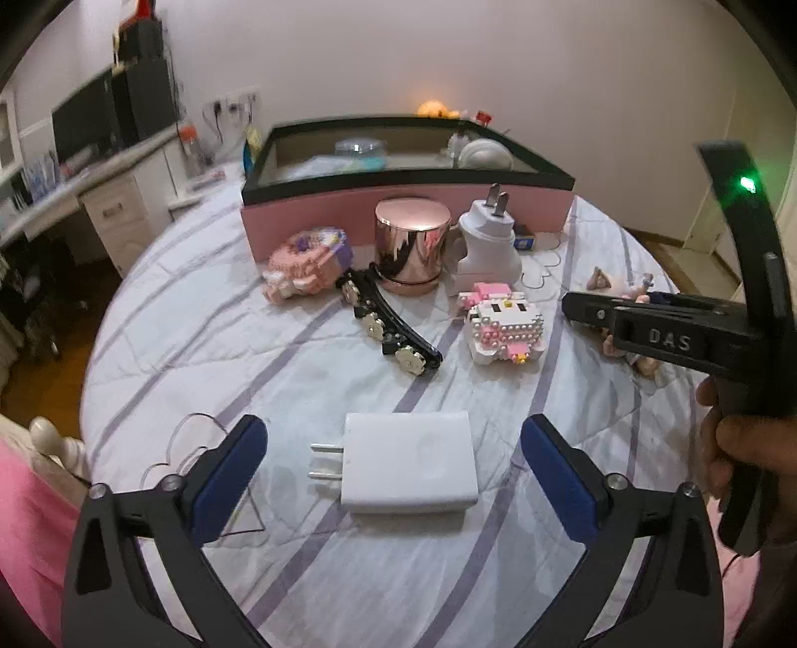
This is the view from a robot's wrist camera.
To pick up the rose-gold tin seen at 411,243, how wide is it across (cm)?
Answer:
4.2 centimeters
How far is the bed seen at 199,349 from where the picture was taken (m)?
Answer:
0.156 meters
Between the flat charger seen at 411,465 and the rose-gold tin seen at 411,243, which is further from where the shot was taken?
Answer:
the rose-gold tin
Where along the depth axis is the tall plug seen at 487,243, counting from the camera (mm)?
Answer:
172 millimeters
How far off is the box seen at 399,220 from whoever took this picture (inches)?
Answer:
6.5 inches
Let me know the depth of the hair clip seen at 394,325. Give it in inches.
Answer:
6.3 inches
